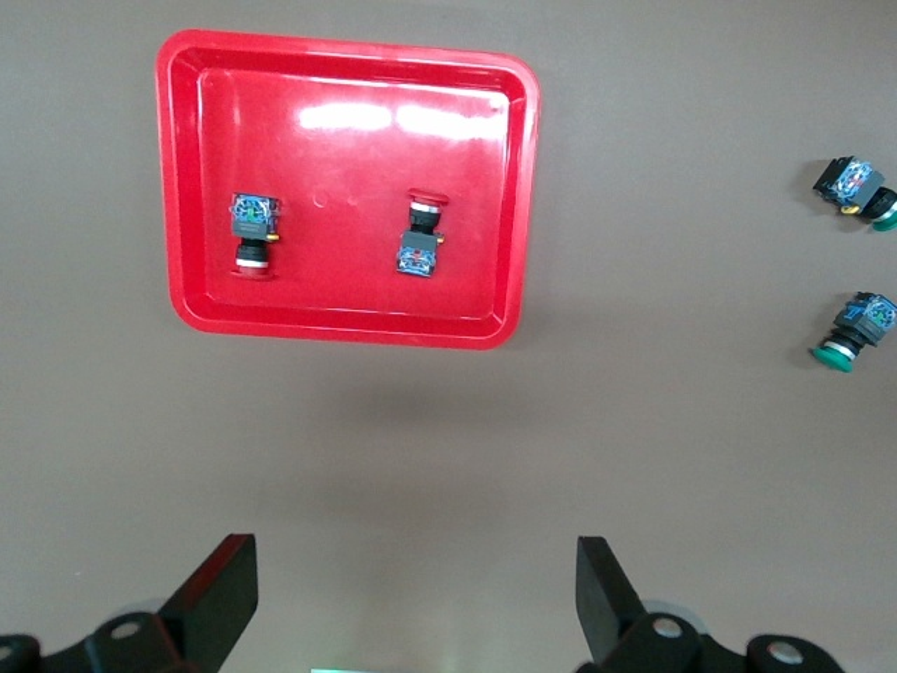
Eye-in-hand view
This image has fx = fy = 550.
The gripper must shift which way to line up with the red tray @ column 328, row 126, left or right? left
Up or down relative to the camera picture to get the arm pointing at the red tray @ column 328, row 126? up
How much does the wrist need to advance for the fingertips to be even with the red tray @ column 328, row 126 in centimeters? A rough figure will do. roughly 36 cm
